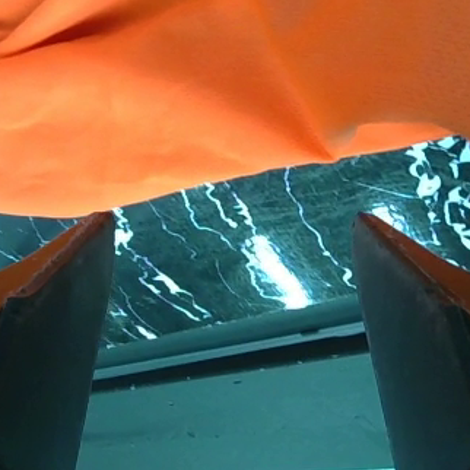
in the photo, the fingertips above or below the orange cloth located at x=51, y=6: below
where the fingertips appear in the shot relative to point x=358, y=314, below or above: above
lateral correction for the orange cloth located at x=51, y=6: left
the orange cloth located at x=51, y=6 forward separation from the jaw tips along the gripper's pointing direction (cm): 8.8
